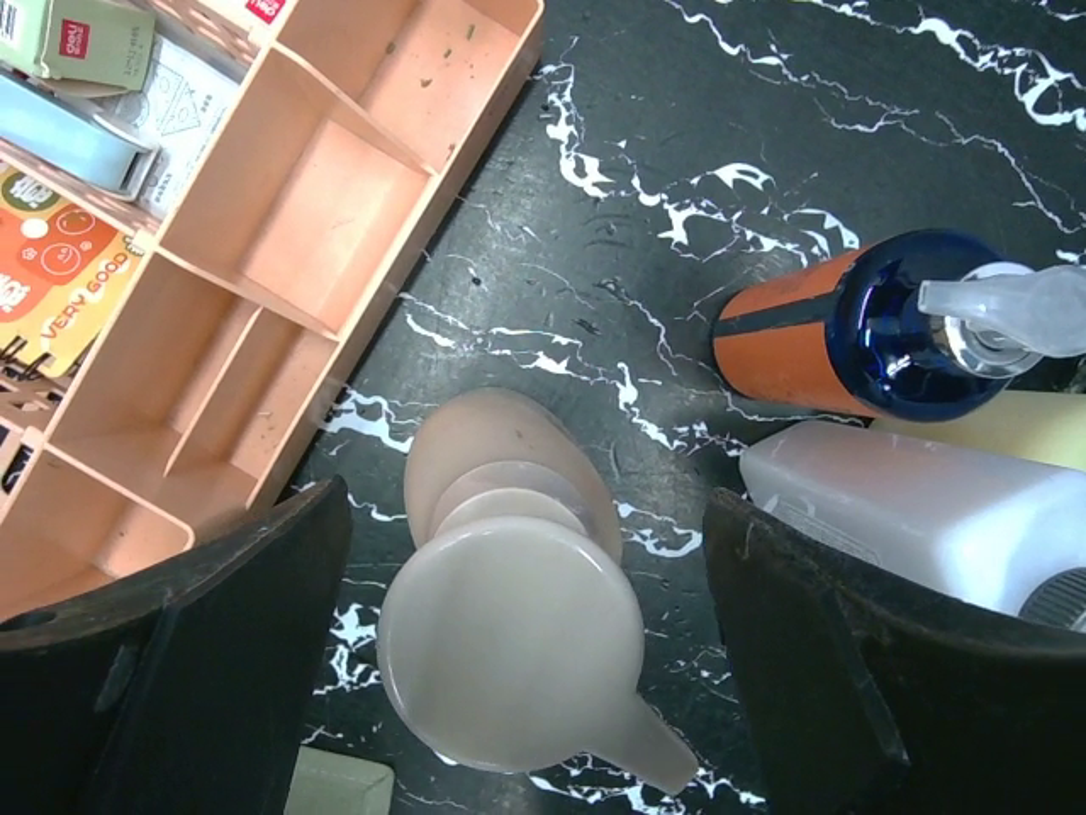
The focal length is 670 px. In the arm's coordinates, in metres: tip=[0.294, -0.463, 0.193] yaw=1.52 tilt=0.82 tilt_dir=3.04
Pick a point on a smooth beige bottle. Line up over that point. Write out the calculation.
Smooth beige bottle: pixel (511, 629)
Spot straight below the gripper: (522, 496)
Gap right in the picture ~ -0.002 m
Gap up in the picture ~ -0.018 m
Picture right, in the arm's axes = (cos(yaw), sin(yaw)) = (cos(1.52), sin(1.52)) = (0.051, 0.999)
Picture up, in the arm's axes = (-sin(yaw), cos(yaw)) = (-0.999, 0.051)
Move = gap right * picture right + gap up * picture up = -0.002 * (0.051, 0.999) + (-0.018) * (-0.999, 0.051) = (0.018, -0.003) m
Goal = tip + move = (0.294, -0.463) + (0.018, -0.003) = (0.312, -0.466) m
Length of the move = sqrt(0.018**2 + (-0.003)**2) = 0.018 m
Lined up before moving (within 0.02 m)? 0.018 < 0.02, so yes
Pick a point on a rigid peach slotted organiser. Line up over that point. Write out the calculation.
Rigid peach slotted organiser: pixel (268, 191)
Spot straight below the gripper: (522, 496)
Gap right in the picture ~ -0.100 m
Gap up in the picture ~ 0.104 m
Picture right, in the arm's axes = (cos(yaw), sin(yaw)) = (cos(1.52), sin(1.52)) = (0.051, 0.999)
Picture up, in the arm's axes = (-sin(yaw), cos(yaw)) = (-0.999, 0.051)
Move = gap right * picture right + gap up * picture up = -0.100 * (0.051, 0.999) + 0.104 * (-0.999, 0.051) = (-0.109, -0.095) m
Goal = tip + move = (0.294, -0.463) + (-0.109, -0.095) = (0.185, -0.558) m
Length of the move = sqrt((-0.109)**2 + (-0.095)**2) = 0.145 m
Lined up before moving (within 0.02 m)? 0.145 >= 0.02, so no
